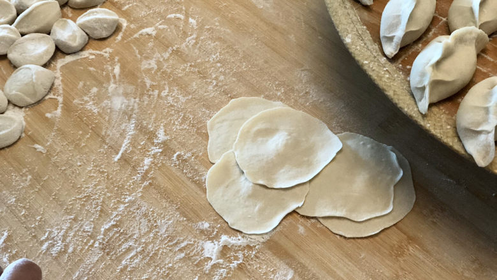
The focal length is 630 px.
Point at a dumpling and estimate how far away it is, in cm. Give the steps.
Location: (479, 121)
Edges: (478, 165), (482, 80)
Apparent size = sqrt((482 - 478)^2 + (165 - 80)^2) = 85 px
Real size: about 6.0 cm
Distance from the camera = focal length * real size / apparent size = 630 * 6.0 / 85 = 44.5 cm
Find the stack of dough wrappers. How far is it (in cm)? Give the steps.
Location: (301, 172)
Edges: (208, 149), (414, 199)
Apparent size = sqrt((414 - 208)^2 + (199 - 149)^2) = 212 px
Real size: about 17.4 cm
Distance from the camera = focal length * real size / apparent size = 630 * 17.4 / 212 = 51.7 cm
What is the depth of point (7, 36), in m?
0.586
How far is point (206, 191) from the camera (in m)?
0.525
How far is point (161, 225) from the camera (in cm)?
51.2
